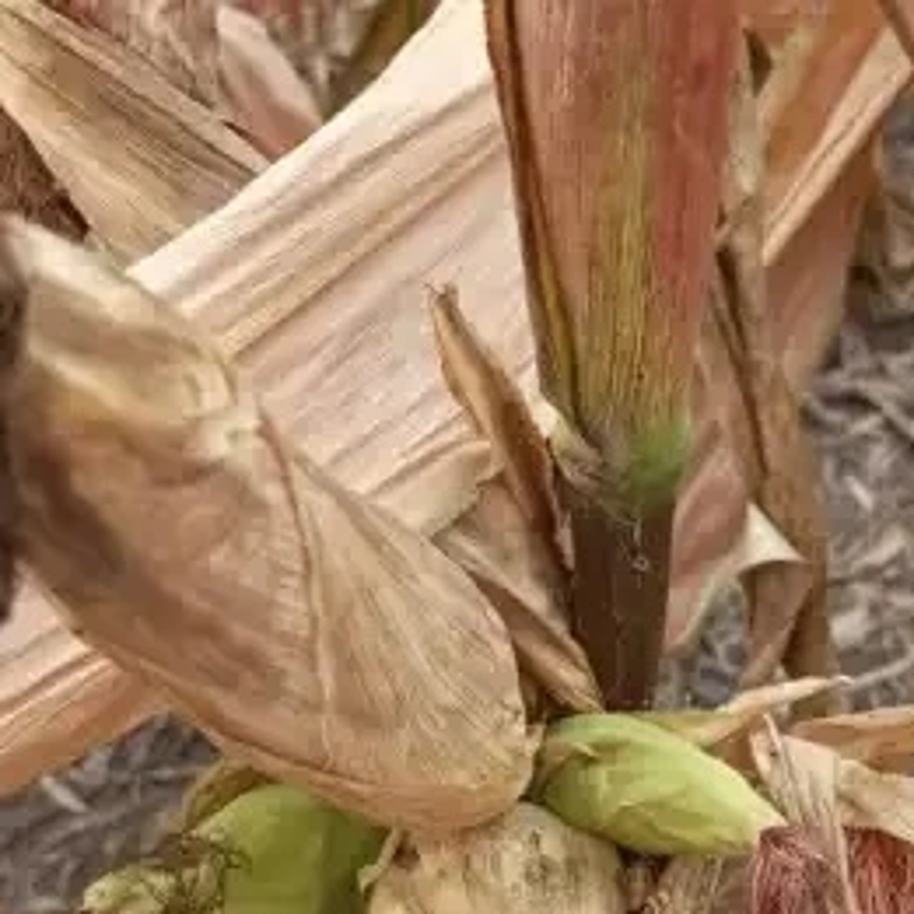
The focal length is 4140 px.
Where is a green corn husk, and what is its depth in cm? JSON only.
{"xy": [250, 884], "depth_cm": 94.5}
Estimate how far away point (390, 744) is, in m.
0.85
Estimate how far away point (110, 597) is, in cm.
75.1
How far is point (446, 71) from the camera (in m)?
1.04
